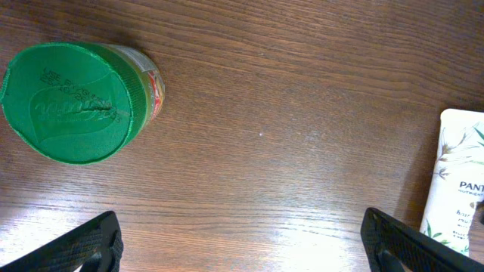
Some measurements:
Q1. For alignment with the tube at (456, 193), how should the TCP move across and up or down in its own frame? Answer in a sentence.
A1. Move the gripper 20.7 centimetres to the right and 8.0 centimetres down.

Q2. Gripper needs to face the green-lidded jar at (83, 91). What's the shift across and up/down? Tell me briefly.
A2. I'd say 8.2 centimetres to the left and 3.8 centimetres up.

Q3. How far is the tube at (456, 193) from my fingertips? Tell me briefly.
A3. 25.1 centimetres, roughly.

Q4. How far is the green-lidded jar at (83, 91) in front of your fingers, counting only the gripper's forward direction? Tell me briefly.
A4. 5.3 centimetres ahead.

